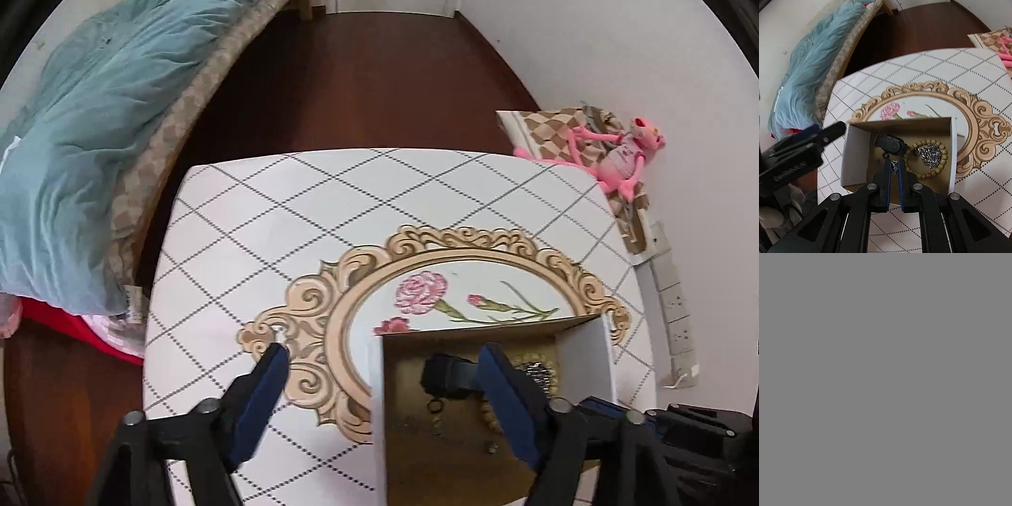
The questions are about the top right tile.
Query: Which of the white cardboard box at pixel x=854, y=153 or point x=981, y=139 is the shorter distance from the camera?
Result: Point x=981, y=139.
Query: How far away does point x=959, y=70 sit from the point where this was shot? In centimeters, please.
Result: 20.5 cm.
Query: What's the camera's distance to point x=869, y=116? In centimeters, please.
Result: 29.1 cm.
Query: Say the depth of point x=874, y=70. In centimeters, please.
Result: 33.6 cm.
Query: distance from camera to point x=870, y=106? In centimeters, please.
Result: 29.8 cm.
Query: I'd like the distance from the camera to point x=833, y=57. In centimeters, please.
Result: 54.0 cm.
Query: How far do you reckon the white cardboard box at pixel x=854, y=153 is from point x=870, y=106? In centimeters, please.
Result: 13.0 cm.
